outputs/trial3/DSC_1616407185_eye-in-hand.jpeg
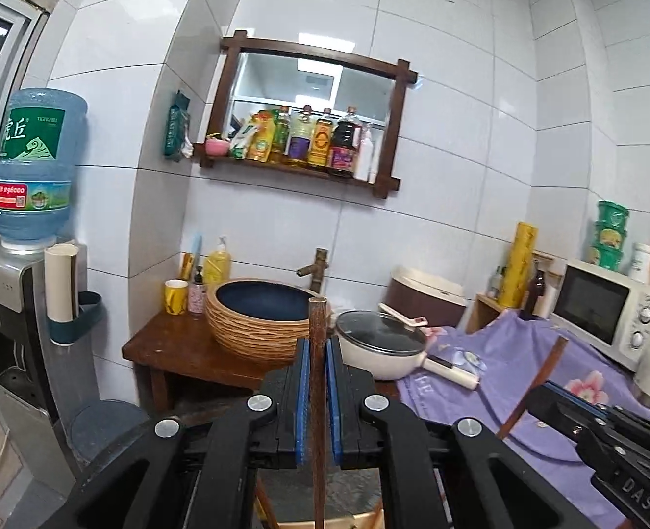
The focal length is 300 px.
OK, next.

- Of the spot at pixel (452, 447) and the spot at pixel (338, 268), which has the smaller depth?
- The spot at pixel (452, 447), I think.
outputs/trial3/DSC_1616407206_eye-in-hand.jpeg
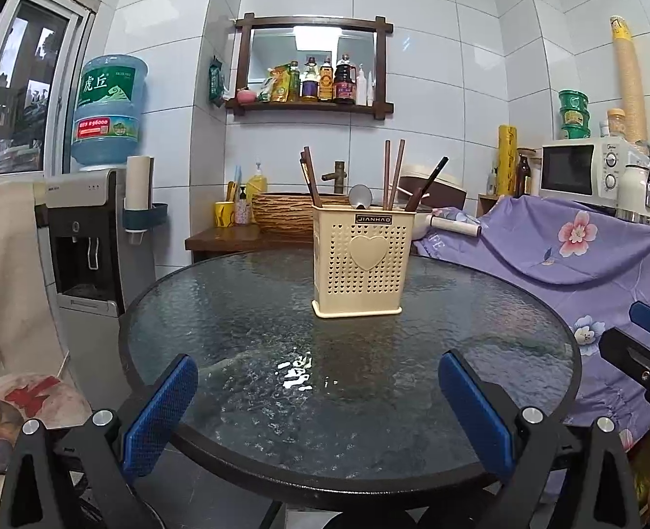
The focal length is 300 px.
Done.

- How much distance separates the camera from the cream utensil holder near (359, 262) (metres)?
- About 0.413 m.
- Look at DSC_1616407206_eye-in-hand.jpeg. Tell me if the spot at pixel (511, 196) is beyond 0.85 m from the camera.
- yes
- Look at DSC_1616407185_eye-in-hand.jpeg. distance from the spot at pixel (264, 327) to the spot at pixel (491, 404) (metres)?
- About 0.664 m apart.
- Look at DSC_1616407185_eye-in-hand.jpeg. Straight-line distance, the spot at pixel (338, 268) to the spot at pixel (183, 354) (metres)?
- Roughly 0.656 m.
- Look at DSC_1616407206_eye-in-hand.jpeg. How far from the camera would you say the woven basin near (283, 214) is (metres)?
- The woven basin near (283, 214) sits about 0.989 m away.
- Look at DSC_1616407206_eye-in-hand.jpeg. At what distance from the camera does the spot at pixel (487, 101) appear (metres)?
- Somewhere near 1.262 m.
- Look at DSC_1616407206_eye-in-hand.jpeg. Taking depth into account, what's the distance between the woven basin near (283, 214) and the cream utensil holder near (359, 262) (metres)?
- Approximately 0.627 m.
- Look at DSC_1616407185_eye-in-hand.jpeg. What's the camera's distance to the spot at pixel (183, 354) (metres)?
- Somewhere near 0.737 m.
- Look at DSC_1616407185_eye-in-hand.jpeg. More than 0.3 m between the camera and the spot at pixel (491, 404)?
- yes
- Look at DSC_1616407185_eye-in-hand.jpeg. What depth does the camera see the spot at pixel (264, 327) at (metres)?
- Around 0.726 m.
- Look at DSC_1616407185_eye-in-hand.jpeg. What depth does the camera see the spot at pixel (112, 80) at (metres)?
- 0.570 m or so.
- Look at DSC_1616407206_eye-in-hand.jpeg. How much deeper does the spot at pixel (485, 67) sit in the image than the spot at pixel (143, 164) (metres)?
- My estimate is 0.464 m.
